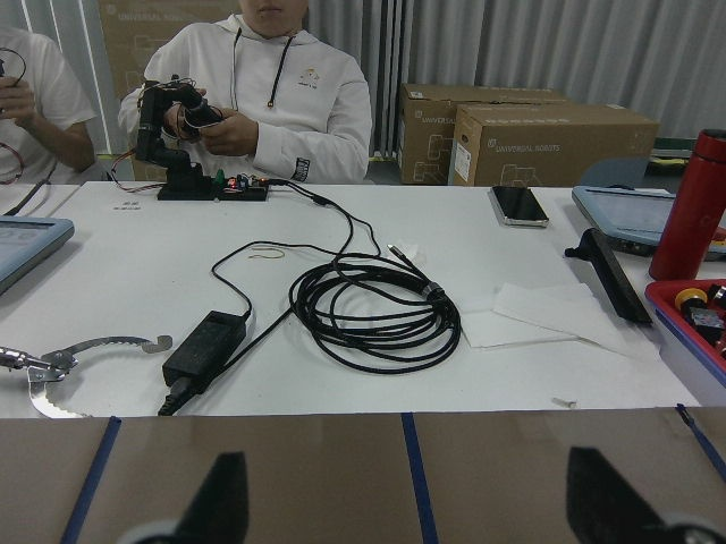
- the spot at pixel (616, 203) camera depth: 0.954m
- far object the spot at pixel (346, 248) vs the spot at pixel (106, 385): the spot at pixel (346, 248)
- distance camera to the spot at pixel (245, 122): 1.159m
- spatial distance the spot at pixel (64, 491) to the spot at pixel (340, 167): 0.969m
- nearest to cam (the spot at pixel (340, 167)|the spot at pixel (64, 491)): the spot at pixel (64, 491)
